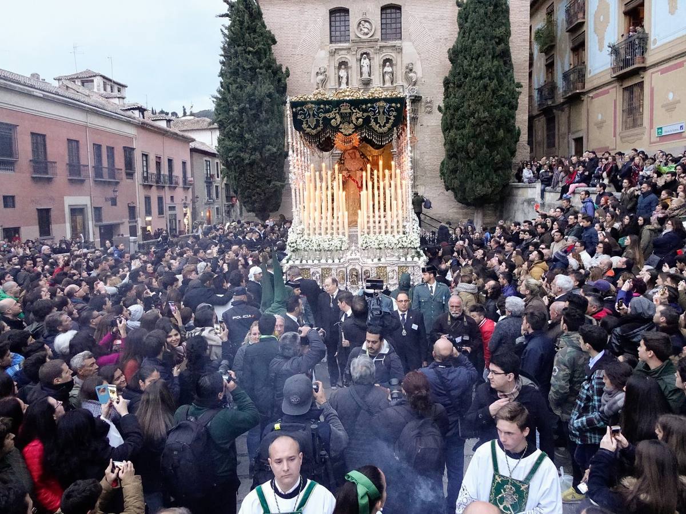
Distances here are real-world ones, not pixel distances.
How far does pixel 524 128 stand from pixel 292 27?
31.7ft

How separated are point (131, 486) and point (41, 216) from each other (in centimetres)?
2135

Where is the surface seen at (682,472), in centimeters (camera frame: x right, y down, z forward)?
(157, 99, 247)

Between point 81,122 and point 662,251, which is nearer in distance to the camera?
point 662,251

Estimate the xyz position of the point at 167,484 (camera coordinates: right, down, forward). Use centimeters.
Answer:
(-105, 136, 319)

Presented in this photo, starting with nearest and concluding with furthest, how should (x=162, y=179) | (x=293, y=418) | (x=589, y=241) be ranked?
(x=293, y=418) → (x=589, y=241) → (x=162, y=179)

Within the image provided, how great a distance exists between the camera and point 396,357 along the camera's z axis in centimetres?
422

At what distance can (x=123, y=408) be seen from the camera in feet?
11.0

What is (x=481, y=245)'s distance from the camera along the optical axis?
11651mm

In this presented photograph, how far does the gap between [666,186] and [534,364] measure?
735cm

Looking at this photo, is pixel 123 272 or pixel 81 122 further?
pixel 81 122

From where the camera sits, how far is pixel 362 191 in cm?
1130

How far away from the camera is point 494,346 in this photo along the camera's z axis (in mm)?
4664

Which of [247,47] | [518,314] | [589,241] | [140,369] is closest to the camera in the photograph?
[140,369]

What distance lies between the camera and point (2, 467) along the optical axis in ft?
9.00

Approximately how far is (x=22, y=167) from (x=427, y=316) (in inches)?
754

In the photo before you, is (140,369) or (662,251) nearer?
(140,369)

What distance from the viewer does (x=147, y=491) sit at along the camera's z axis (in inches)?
130

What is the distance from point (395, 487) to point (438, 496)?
260 millimetres

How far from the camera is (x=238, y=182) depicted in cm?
1981

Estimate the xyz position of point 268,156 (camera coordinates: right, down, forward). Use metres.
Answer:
(-2.69, -3.67, 19.36)

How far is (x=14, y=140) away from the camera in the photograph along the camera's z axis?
19.6 m

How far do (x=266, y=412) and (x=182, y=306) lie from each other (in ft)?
8.63
